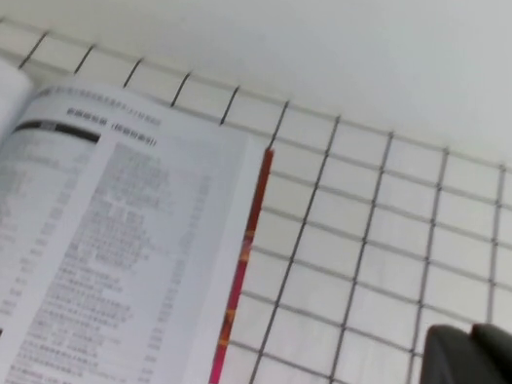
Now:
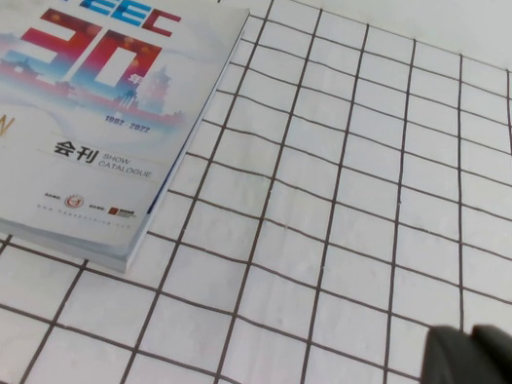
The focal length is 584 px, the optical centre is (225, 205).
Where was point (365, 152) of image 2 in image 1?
hidden
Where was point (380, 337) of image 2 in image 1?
out of view
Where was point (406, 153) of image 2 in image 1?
hidden
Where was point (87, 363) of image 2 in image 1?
out of view
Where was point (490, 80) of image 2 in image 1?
out of view
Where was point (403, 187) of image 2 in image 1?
hidden
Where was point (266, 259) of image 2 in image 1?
out of view
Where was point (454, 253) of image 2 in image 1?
out of view
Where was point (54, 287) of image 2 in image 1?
out of view
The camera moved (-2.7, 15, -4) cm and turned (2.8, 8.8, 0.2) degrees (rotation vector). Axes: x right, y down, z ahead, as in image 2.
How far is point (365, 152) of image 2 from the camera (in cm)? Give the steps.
Same point in image 1: hidden, so can't triangulate
Estimated depth ~ 45.8 cm
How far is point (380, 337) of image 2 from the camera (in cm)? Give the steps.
Same point in image 1: out of view, so can't triangulate
Estimated depth ~ 36.0 cm
